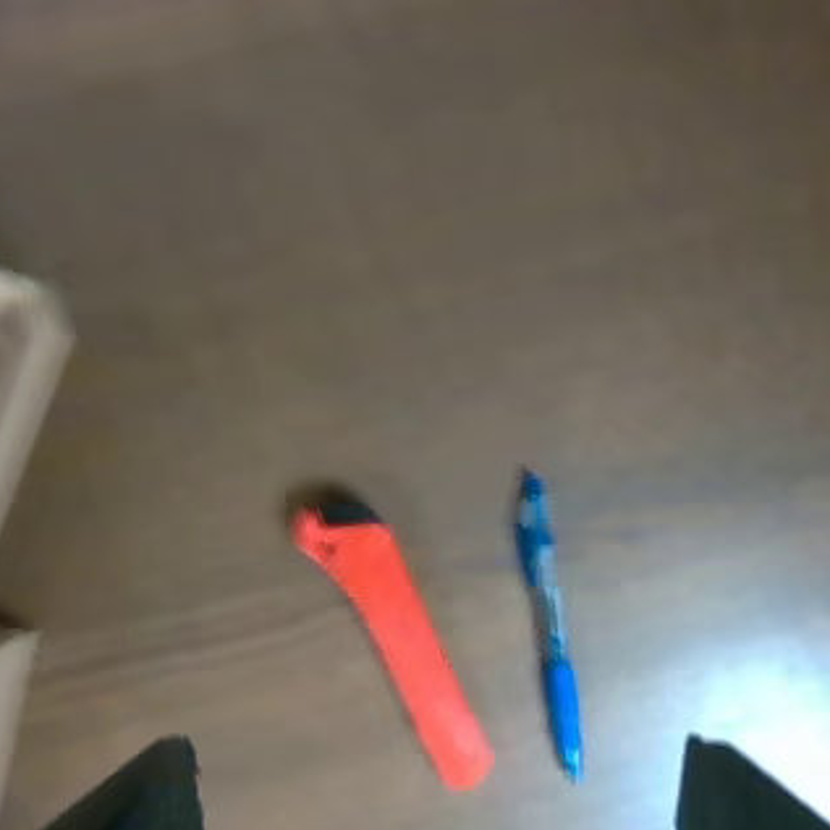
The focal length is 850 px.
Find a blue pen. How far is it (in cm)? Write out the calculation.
Position in the image: (538, 540)
Endpoints: (524, 475), (578, 779)
Apparent size = √((578 − 524)² + (779 − 475)²) = 309 px
True size ≈ 14.5 cm
Distance from the camera = focal length × true size / apparent size = 850 × 14.5 / 309 = 39.9 cm
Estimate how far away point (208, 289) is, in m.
0.385
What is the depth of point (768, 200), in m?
0.411
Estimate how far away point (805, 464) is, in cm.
41.4
